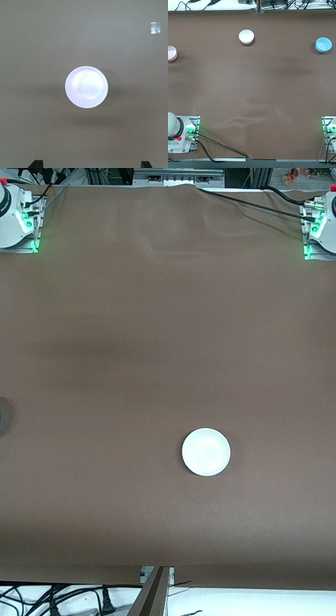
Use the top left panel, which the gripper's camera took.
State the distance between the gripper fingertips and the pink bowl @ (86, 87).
roughly 361mm
